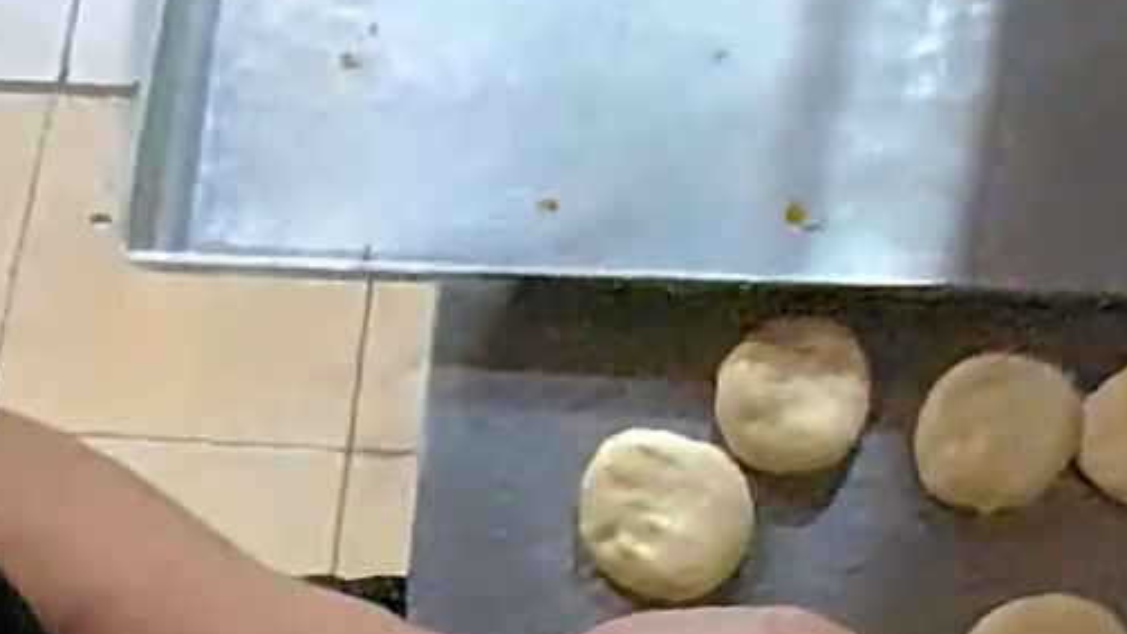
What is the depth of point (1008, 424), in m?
0.619
